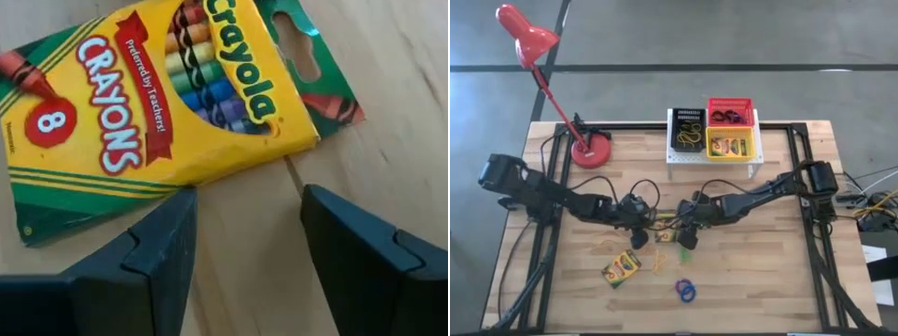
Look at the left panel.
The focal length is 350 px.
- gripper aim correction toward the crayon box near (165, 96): 2.8 cm left / 3.4 cm up
